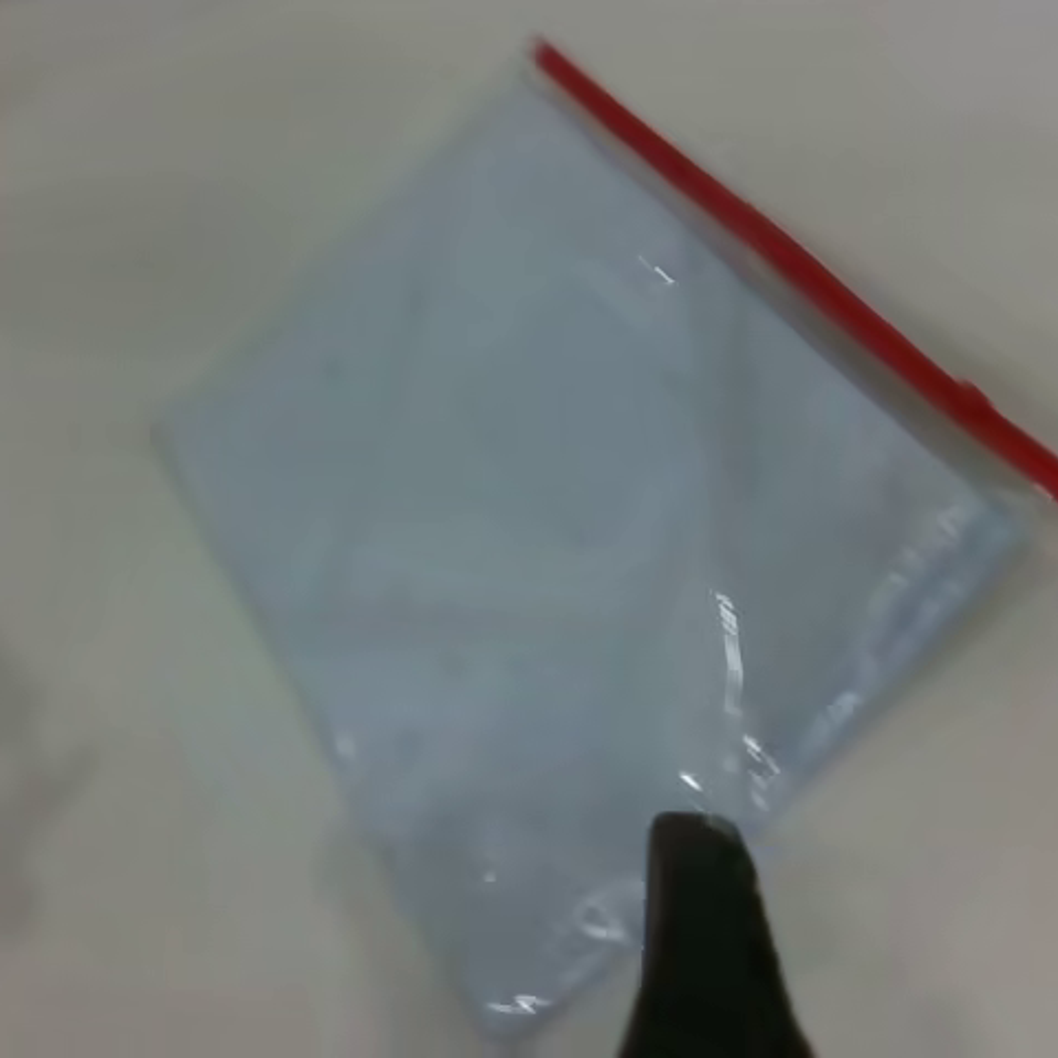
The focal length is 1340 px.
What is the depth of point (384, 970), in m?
0.377
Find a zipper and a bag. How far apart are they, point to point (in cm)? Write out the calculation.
Zipper: at (796, 267), depth ≈ 38.8 cm
Bag: at (598, 508), depth ≈ 39.1 cm
Gap in the image plane ≈ 8.9 cm
Depth gap = 39.1 - 38.8 = 0.3 cm
Total distance = √(gap in the image plane² + depth gap²) = √(8.9² + 0.3²) = 8.9 cm
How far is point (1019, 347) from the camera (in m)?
0.344
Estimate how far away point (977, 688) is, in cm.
31.7
